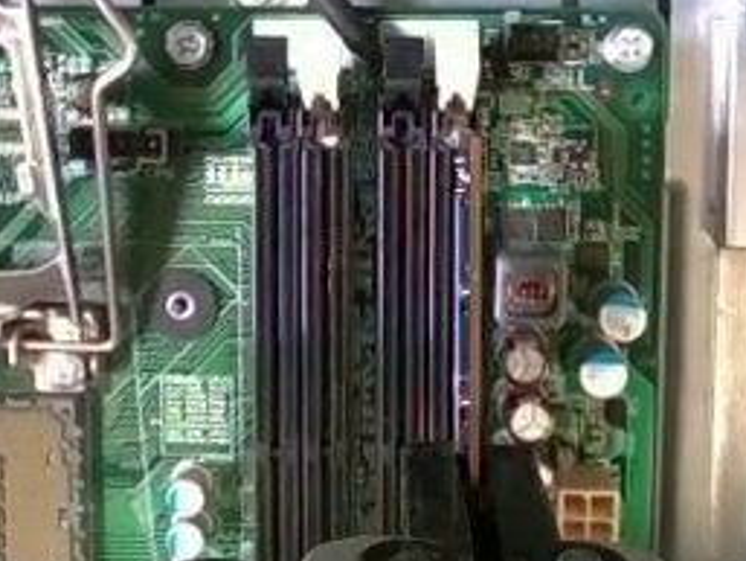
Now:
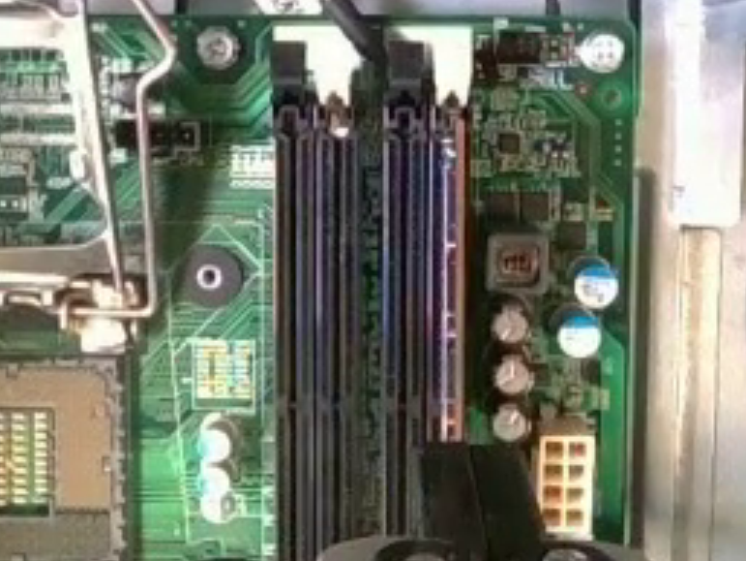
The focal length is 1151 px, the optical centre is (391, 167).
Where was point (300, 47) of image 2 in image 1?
[281, 44]
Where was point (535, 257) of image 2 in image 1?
[552, 283]
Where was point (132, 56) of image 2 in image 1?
[91, 54]
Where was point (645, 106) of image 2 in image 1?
[676, 110]
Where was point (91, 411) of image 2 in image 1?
[46, 458]
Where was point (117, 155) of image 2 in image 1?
[74, 167]
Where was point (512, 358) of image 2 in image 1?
[527, 401]
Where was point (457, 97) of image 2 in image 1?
[462, 100]
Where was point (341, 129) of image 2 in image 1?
[329, 137]
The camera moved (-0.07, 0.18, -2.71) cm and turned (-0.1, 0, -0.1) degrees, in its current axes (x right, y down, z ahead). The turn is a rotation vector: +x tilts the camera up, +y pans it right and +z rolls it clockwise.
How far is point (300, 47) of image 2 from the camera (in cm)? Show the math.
Match in image 1: (281, 44)
Lens distortion: small
Without the rotation = (281, 44) rotated by (0.1, 0, 0.1) degrees = (281, 42)
Disparity in x = 281 - 300 = -19 px
Pixels from centre = 281 - 391 = -110 px
Depth = (focal length * move right - pixels from centre * move ahead) / disparity = (1151 * (-0.07) - (-110) * (-2.71)) / (-19) = (-80.57 - 298.1) / (-19) = -378.67 / (-19) = 19.9 cm
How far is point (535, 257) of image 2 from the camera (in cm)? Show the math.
Match in image 1: (552, 283)
Lens distortion: small
Without the rotation = (552, 283) rotated by (0.1, 0, 0.1) degrees = (552, 281)
Disparity in y = 281 - 257 = 24 px
Pixels from centre = 281 - 167 = 114 px
Depth = (focal length * move down - pixels from centre * move ahead) / disparity = (1151 * 0.18 - 114 * (-2.71)) / 24 = (207.18 - (-308.94)) / 24 = 516.12 / 24 = 21.5 cm
